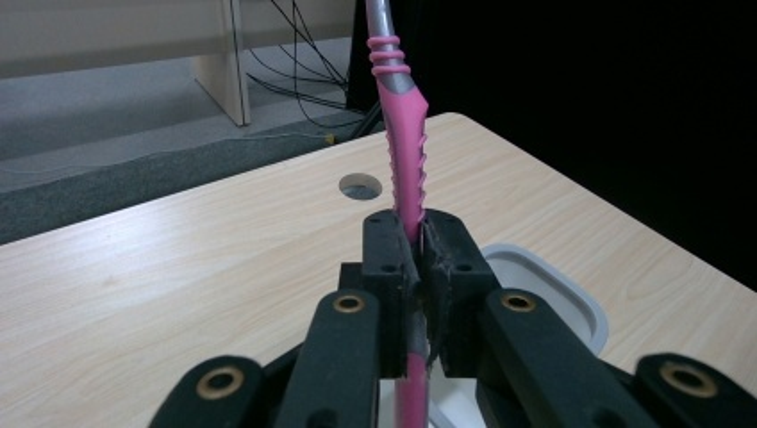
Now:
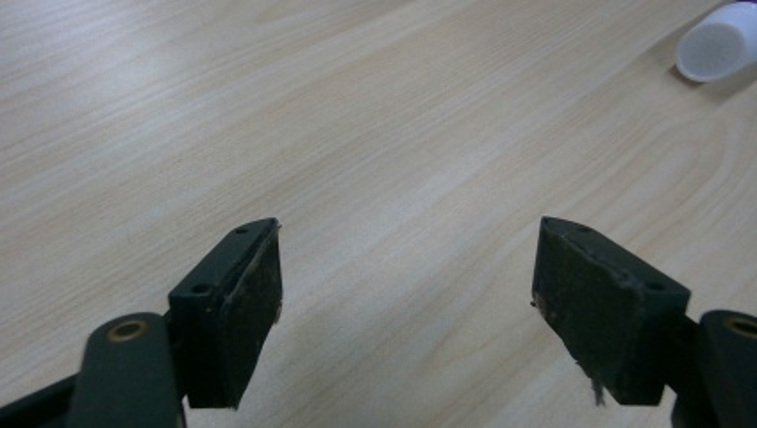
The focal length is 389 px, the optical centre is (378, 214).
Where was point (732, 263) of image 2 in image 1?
out of view
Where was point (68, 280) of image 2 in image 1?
out of view
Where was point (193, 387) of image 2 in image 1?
on the gripper
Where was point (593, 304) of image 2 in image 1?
on the gripper
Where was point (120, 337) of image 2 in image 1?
on the gripper
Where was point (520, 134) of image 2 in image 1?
out of view
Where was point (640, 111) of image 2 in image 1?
out of view
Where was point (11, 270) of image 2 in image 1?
out of view
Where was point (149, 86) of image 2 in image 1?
out of view
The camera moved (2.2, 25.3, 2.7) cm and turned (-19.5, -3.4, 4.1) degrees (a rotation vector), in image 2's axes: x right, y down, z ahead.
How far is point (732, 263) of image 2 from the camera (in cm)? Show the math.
Same point in image 1: out of view, so can't triangulate
Depth ≈ 14.3 cm
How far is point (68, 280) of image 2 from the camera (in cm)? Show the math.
Same point in image 1: out of view, so can't triangulate
Depth ≈ 12.7 cm
